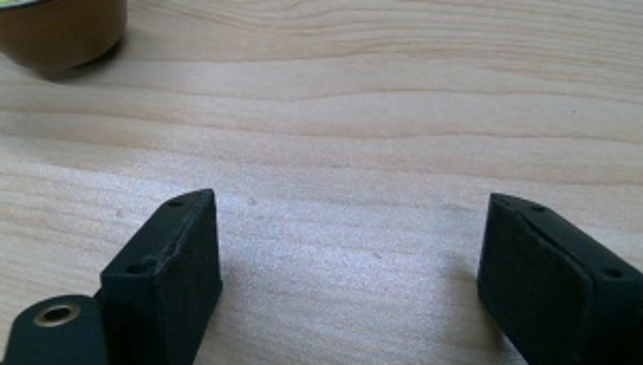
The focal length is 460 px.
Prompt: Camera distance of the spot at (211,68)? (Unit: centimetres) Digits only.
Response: 14.1

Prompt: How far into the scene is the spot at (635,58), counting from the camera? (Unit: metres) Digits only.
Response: 0.148

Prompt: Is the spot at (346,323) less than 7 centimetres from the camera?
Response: No.

